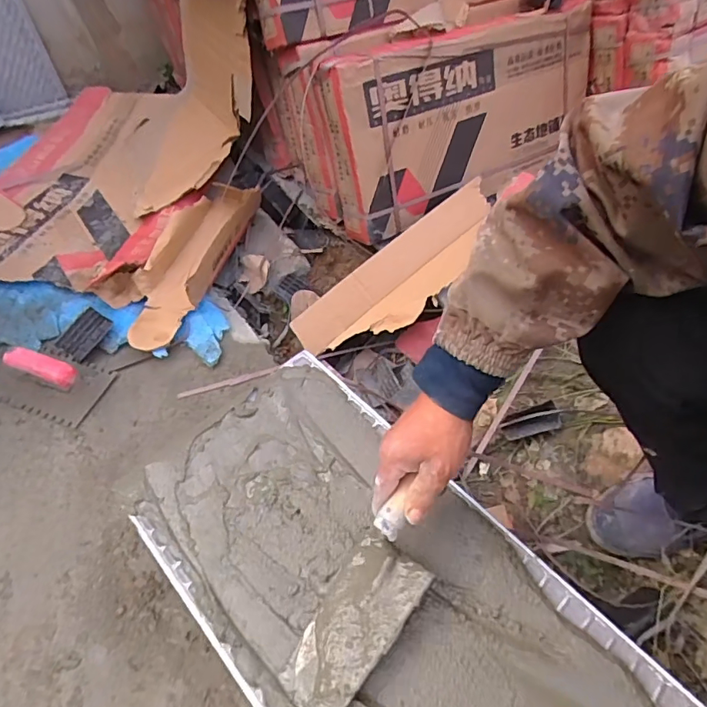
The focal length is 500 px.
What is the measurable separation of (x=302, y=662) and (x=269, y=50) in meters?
0.910

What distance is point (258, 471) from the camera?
23.61 inches

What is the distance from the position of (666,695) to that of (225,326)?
760mm

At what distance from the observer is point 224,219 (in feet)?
3.289

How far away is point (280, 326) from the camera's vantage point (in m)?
0.953

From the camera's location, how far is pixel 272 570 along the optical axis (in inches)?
21.02

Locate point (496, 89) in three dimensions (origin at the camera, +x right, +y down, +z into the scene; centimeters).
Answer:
(27.4, -50.6, 93.7)

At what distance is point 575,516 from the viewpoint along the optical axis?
0.723 m

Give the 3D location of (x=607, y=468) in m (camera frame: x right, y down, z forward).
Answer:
(0.390, 0.175, 0.761)

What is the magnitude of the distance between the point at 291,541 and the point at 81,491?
356 millimetres

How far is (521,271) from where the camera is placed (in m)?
0.398

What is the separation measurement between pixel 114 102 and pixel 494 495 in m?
1.208

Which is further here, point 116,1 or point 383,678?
point 116,1

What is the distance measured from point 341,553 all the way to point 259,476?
13.2cm

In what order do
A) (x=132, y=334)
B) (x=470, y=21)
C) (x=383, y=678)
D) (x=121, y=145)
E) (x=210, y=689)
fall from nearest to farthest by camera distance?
(x=383, y=678)
(x=210, y=689)
(x=132, y=334)
(x=470, y=21)
(x=121, y=145)

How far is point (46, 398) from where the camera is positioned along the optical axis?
79.6 cm

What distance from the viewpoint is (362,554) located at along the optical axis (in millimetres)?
516

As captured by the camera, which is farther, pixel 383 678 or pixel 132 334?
pixel 132 334

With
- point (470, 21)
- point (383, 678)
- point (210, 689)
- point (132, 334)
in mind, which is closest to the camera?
point (383, 678)

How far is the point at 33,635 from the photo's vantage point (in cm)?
61.7

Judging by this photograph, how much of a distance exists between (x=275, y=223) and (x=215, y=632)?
0.794 m

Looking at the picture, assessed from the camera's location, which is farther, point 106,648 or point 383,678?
point 106,648

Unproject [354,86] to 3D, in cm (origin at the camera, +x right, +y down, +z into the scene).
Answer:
(0.2, -43.3, 79.9)
